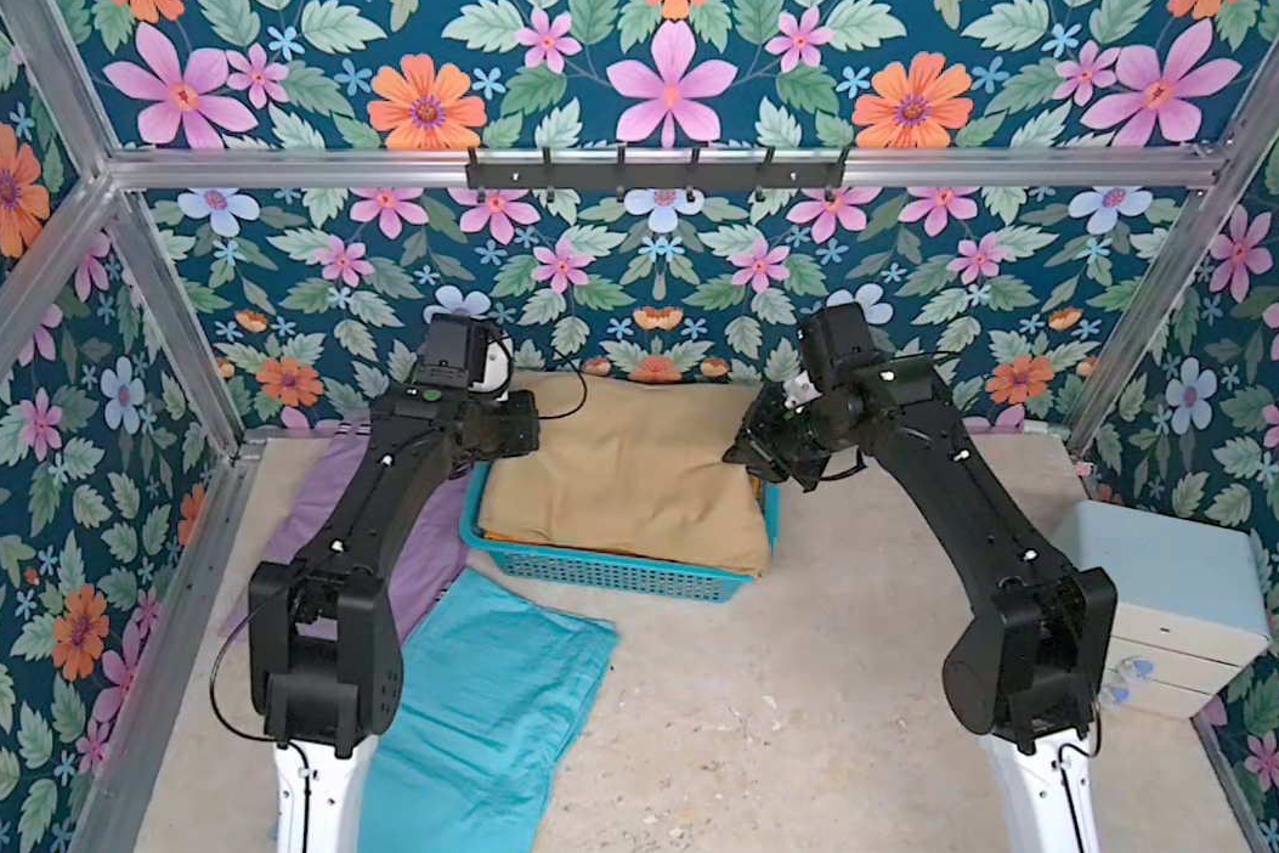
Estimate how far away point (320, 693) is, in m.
0.622
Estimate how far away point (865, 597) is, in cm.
106.7
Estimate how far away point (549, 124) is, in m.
0.932
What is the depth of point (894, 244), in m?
1.048
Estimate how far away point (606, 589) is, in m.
1.051
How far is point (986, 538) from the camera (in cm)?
64.4
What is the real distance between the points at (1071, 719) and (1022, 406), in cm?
71.2
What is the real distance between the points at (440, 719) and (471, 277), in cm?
52.5
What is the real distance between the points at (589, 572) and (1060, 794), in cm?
53.2
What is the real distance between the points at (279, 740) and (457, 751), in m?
0.306
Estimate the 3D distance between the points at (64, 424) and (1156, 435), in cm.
126.1
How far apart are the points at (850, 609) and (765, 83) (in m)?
0.583
